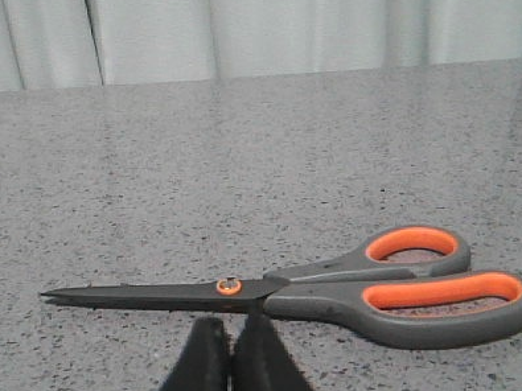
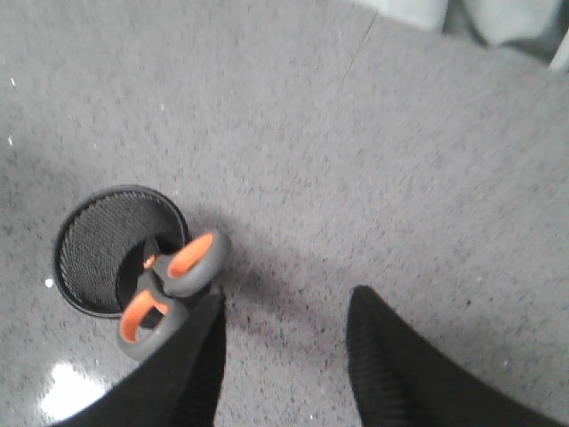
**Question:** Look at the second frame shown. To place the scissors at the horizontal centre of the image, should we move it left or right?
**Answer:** right

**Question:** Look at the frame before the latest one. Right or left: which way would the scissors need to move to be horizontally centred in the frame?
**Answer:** left

